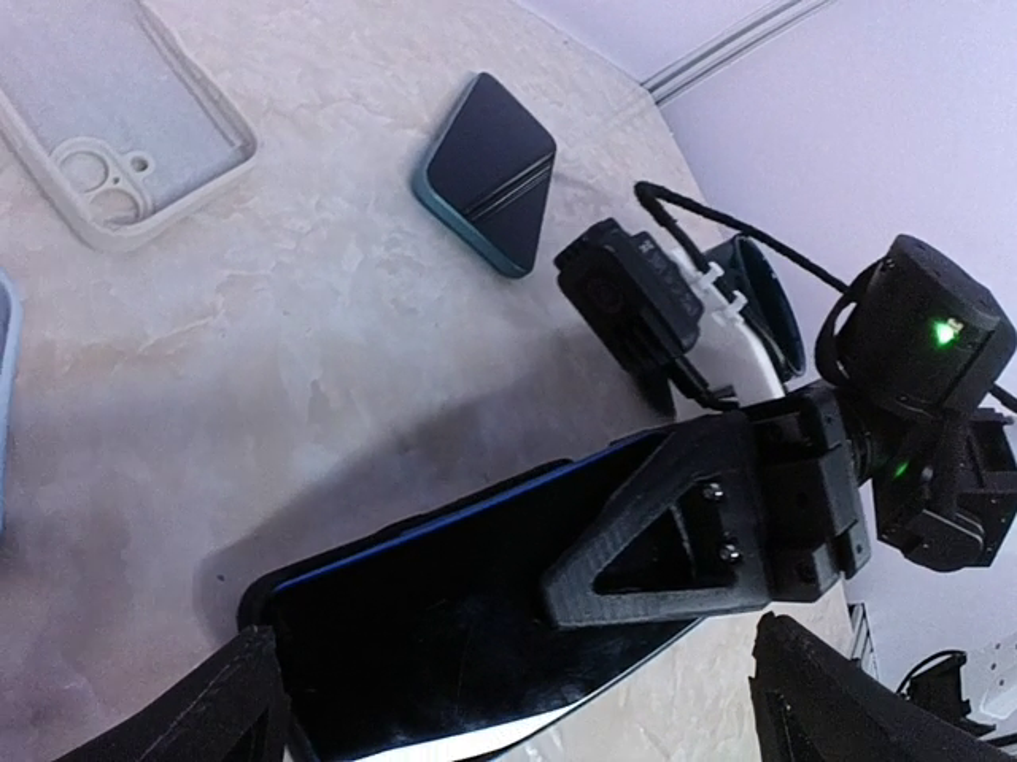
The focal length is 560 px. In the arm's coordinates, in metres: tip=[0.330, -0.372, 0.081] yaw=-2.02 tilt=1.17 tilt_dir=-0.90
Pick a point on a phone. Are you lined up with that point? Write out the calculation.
Phone: at (418, 642)
Where the gripper would land if lowered vertically: (374, 661)
Gap right in the picture ≈ 0.010 m
Gap up in the picture ≈ 0.006 m
Picture right, in the arm's axes = (cos(yaw), sin(yaw)) = (cos(-2.02), sin(-2.02)) = (-0.434, -0.901)
Picture up, in the arm's axes = (-sin(yaw), cos(yaw)) = (0.901, -0.434)
Move = gap right × picture right + gap up × picture up = 0.010 × (-0.434, -0.901) + 0.006 × (0.901, -0.434) = (0.001, -0.012) m
Goal = tip + move = (0.330, -0.372) + (0.001, -0.012) = (0.331, -0.384) m
Length of the move = √(0.001² + (-0.012)²) = 0.012 m
Lined up (within 0.02 m)? 0.012 < 0.02, so yes
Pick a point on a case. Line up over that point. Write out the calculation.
Case: at (124, 134)
Where the gripper would land if lowered vertically: (374, 661)
Gap right in the picture ≈ -0.107 m
Gap up in the picture ≈ 0.141 m
Picture right, in the arm's axes = (cos(yaw), sin(yaw)) = (cos(-2.02), sin(-2.02)) = (-0.434, -0.901)
Picture up, in the arm's axes = (-sin(yaw), cos(yaw)) = (0.901, -0.434)
Move = gap right × picture right + gap up × picture up = -0.107 × (-0.434, -0.901) + 0.141 × (0.901, -0.434) = (0.173, 0.035) m
Goal = tip + move = (0.330, -0.372) + (0.173, 0.035) = (0.503, -0.337) m
Length of the move = √(0.173² + 0.035²) = 0.177 m
Lined up before moving (within 0.02 m)? 0.177 ≥ 0.02, so no
